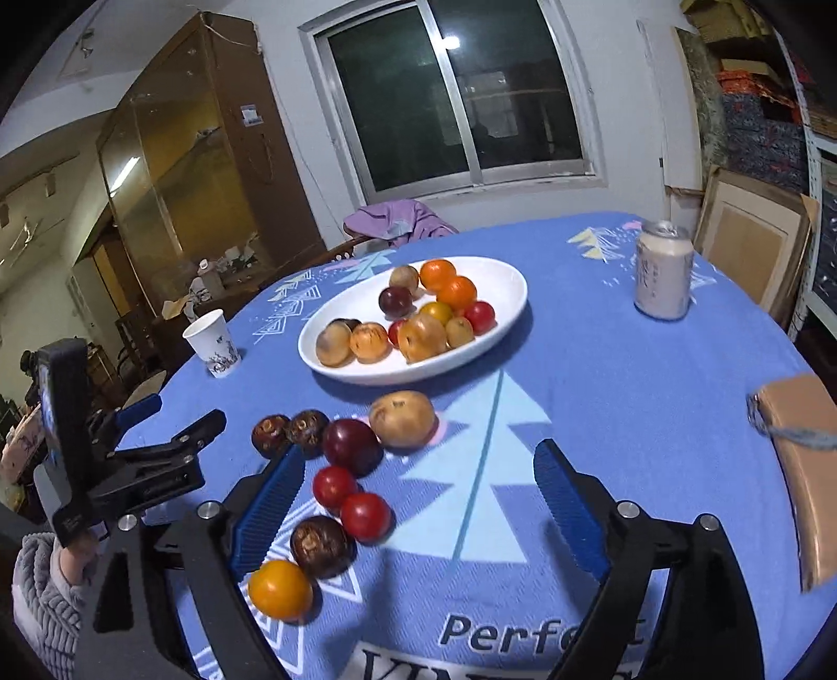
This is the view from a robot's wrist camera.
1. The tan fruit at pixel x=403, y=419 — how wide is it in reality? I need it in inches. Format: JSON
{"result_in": 1.8}
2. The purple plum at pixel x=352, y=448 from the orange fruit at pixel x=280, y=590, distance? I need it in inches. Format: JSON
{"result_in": 4.2}
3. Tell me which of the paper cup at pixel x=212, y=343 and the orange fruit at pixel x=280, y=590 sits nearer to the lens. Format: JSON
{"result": "orange fruit"}
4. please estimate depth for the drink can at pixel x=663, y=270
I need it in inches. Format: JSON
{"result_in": 9.1}
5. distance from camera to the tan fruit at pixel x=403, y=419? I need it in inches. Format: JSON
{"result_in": 8.5}
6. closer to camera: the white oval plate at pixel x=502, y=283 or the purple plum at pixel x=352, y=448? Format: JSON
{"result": "purple plum"}
